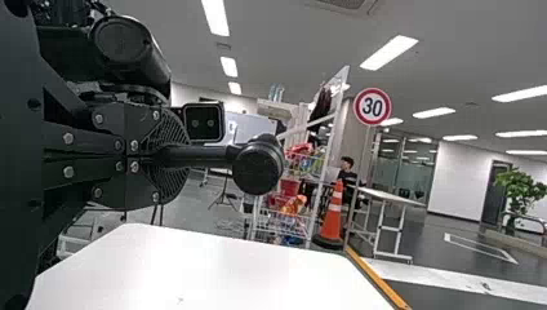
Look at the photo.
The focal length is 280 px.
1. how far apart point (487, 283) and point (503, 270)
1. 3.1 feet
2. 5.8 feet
1
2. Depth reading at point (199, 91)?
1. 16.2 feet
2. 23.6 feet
2
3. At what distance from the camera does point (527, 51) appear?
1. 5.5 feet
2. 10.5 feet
2
